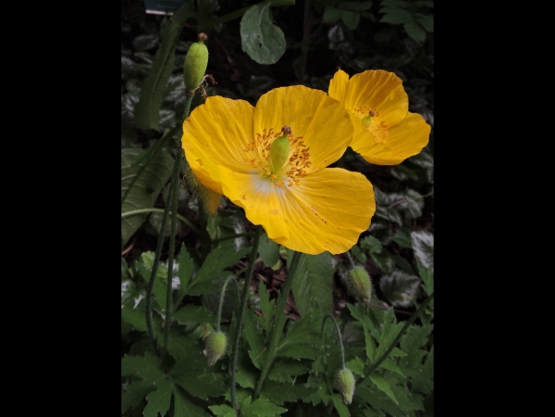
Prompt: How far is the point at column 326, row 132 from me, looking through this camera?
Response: 25.2 centimeters

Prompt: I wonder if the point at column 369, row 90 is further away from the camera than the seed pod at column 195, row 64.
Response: yes

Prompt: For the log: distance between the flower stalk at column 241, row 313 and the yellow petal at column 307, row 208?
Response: 5.0 centimeters

